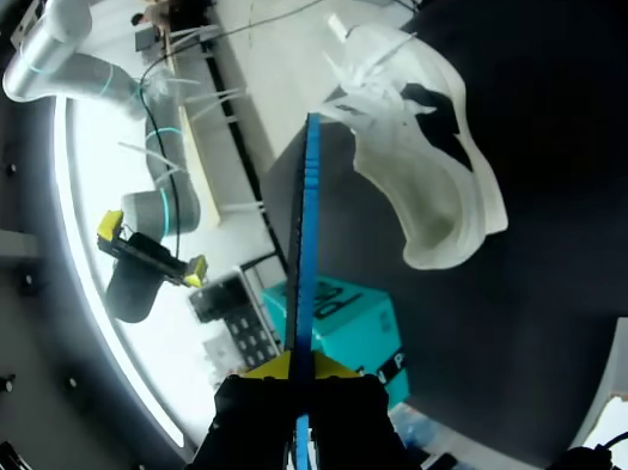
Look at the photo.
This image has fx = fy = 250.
Query: Depth of the surface at (205, 49) from the viewer?
Options: 4.2 m | 2.9 m | 6.0 m | 8.6 m
Result: 2.9 m
Query: What's the camera depth reading for the surface at (241, 257)?
Options: 3.0 m | 4.3 m
Result: 3.0 m
Query: The surface at (328, 41) and the surface at (279, 273): which one is nearer to the camera?
Options: the surface at (328, 41) | the surface at (279, 273)
Result: the surface at (328, 41)
